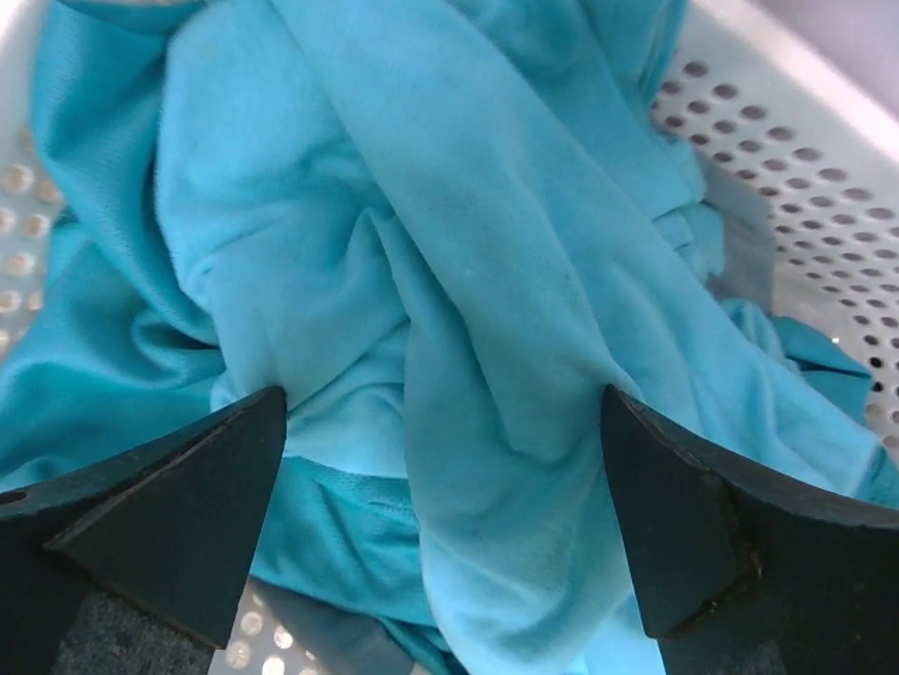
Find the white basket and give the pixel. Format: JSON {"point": [815, 169]}
